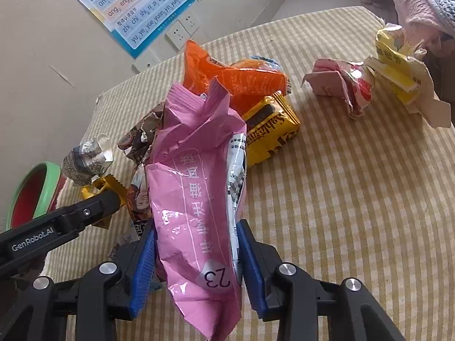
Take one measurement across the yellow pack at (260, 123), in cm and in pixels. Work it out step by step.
Actual span ≈ 4.0 cm
Endpoints: (249, 109), (280, 147)
Apparent span = sqrt((280 - 249)^2 + (147 - 109)^2) = 49 px
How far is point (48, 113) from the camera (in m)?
0.518
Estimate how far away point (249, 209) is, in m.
0.179
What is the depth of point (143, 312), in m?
0.178
